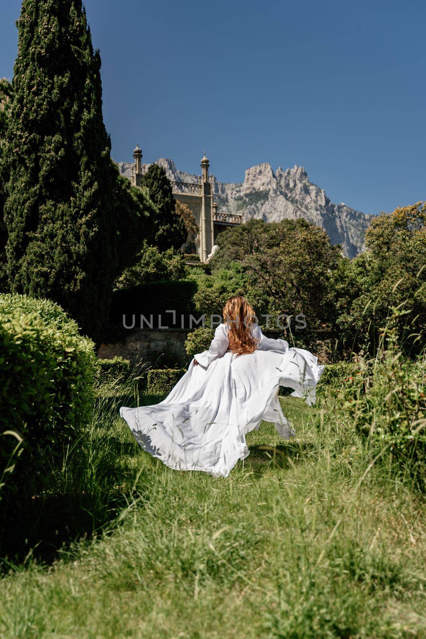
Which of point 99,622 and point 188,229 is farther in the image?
point 188,229

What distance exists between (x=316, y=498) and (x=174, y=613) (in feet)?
3.45

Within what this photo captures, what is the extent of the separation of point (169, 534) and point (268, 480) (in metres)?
1.13

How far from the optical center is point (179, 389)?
16.9ft

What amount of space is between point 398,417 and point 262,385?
6.32 ft

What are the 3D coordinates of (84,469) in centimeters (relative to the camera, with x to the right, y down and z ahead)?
(-96, 112, 347)

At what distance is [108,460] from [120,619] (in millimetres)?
1893

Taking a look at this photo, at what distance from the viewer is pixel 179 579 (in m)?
2.24

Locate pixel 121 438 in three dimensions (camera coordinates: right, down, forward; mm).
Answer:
(-912, 1189, 4633)

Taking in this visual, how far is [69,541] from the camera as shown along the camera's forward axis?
278 cm

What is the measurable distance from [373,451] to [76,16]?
10364 millimetres

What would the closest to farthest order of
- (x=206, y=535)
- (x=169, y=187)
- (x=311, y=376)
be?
(x=206, y=535)
(x=311, y=376)
(x=169, y=187)

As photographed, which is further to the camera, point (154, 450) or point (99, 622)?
point (154, 450)

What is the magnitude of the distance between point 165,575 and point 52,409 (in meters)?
1.59

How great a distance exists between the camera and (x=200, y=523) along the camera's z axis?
2670mm

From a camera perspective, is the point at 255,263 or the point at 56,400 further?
the point at 255,263

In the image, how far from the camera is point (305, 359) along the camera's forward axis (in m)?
4.96

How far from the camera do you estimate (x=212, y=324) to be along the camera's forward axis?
12117mm

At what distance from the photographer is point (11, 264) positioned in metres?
9.25

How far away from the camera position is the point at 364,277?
43.9 feet

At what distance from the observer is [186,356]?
1347 cm

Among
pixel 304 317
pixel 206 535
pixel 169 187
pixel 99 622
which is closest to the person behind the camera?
pixel 99 622

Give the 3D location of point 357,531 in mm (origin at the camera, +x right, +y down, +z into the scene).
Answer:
(764, 1116, 2447)
